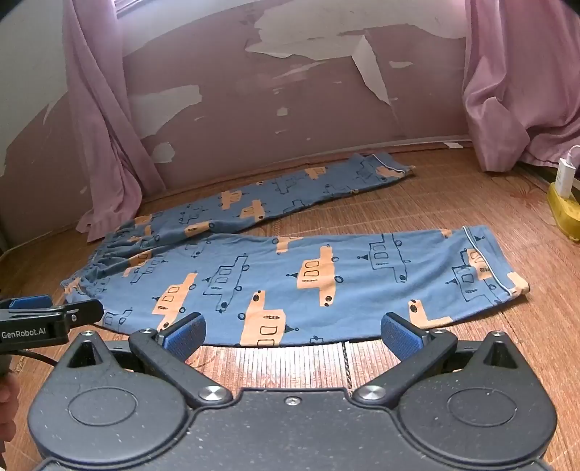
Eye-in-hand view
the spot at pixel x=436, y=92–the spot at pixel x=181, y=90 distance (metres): 0.718
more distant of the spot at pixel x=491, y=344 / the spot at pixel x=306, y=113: spot at pixel x=306, y=113
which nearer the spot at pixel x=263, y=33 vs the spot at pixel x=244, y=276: spot at pixel x=244, y=276
